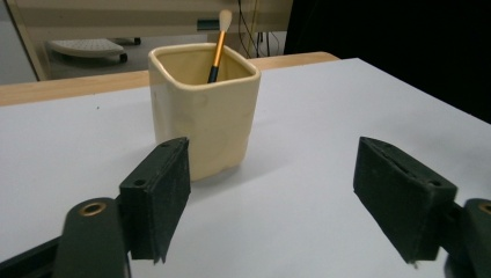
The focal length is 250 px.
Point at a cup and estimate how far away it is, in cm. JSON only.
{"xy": [204, 104], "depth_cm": 19.1}
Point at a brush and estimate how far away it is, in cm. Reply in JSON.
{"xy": [218, 44], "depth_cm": 24.6}
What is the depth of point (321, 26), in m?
1.403
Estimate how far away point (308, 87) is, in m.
0.462
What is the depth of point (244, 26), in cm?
155.6
